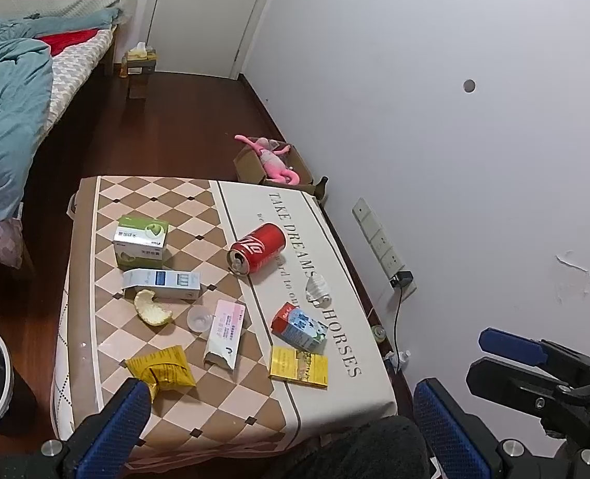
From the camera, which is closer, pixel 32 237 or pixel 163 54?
pixel 32 237

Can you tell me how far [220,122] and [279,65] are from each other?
534 mm

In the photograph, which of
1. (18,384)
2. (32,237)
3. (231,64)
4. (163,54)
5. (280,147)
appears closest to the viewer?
(18,384)

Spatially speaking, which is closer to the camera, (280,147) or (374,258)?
(374,258)

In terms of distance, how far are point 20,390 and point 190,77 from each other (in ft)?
8.203

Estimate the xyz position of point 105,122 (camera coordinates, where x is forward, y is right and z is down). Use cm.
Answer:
(148.1, -104.0, -70.1)

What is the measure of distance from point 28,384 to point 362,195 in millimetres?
1296

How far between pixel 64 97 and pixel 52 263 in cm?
57.3

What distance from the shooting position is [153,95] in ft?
6.152

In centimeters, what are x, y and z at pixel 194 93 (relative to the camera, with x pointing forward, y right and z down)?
(206.9, -70.3, -108.1)

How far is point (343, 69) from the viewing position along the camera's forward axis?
1.292 metres

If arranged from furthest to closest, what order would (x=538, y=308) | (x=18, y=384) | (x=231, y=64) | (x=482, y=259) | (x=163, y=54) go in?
1. (x=231, y=64)
2. (x=163, y=54)
3. (x=482, y=259)
4. (x=538, y=308)
5. (x=18, y=384)

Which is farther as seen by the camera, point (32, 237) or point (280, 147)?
point (280, 147)

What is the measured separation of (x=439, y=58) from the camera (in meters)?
0.837

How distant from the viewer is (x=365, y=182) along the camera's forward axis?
1.196m

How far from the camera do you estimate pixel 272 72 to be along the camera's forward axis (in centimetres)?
193.9

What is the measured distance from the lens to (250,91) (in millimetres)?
2314

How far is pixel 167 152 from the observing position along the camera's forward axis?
57.60 inches

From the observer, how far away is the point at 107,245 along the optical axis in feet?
1.647

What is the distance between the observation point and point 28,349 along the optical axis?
630 millimetres

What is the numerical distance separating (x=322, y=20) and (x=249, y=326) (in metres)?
1.610

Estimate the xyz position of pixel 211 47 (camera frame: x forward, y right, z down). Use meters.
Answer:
(2.210, -0.648, -1.600)

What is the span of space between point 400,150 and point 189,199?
731mm
